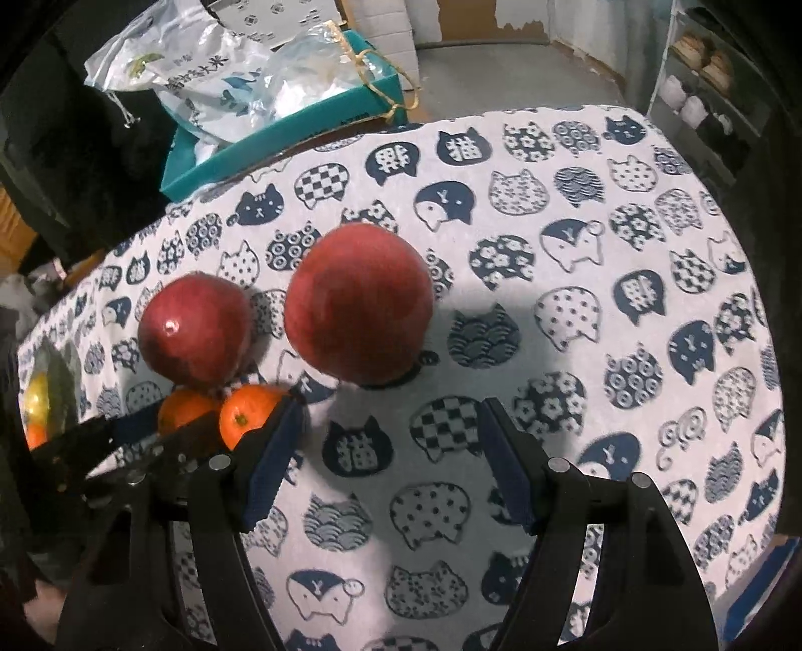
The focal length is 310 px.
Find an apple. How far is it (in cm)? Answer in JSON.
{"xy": [359, 306], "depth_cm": 11.1}
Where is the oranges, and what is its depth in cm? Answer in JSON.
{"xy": [246, 413], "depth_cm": 13.3}
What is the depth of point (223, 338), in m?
0.145
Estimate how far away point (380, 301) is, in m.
0.112
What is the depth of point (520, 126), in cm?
18.0
